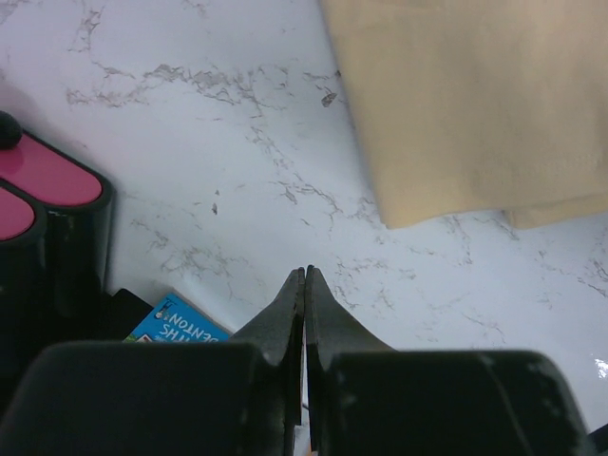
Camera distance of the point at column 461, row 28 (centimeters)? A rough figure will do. Around 19 centimeters.
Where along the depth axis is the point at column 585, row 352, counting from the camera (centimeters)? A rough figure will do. 24 centimeters, roughly.
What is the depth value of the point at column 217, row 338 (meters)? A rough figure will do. It's 0.34 meters away.
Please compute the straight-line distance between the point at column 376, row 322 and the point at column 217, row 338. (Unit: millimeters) Somewhere around 151 millimeters.
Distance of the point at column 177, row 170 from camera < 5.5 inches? no
